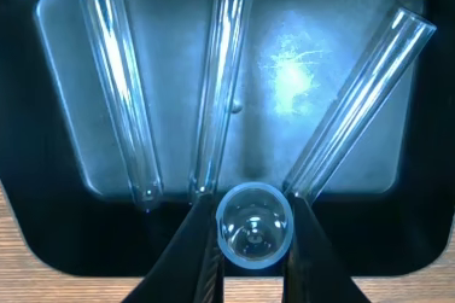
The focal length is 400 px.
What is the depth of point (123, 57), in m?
0.18
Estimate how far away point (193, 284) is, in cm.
6.4
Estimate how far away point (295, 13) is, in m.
0.16
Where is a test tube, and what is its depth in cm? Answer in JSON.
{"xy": [401, 38], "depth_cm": 16.7}
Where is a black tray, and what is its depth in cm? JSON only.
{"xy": [17, 56], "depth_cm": 16.3}
